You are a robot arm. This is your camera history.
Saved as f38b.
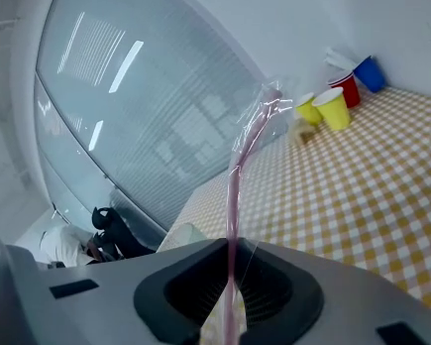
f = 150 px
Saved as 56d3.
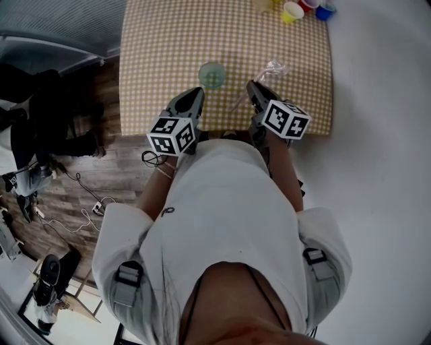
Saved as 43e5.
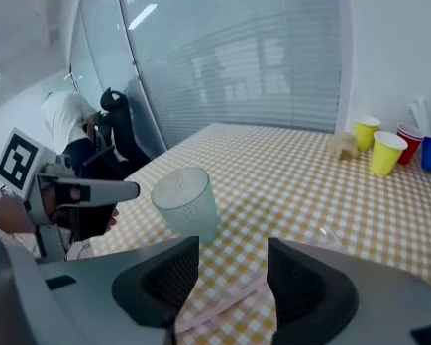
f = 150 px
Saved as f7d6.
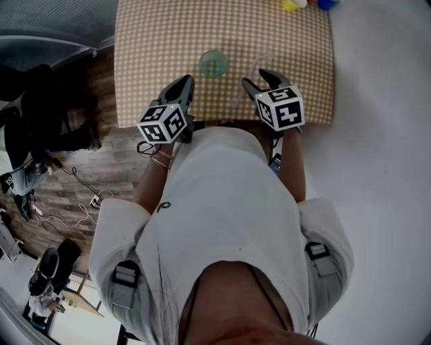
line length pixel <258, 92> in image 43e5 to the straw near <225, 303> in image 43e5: 58.3cm.
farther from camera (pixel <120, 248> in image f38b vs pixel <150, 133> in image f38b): Pixel <120, 248> in image f38b.
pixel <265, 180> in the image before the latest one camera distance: 29.6cm.
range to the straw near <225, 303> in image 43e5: 14.9cm.
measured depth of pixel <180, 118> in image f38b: 58.4cm.
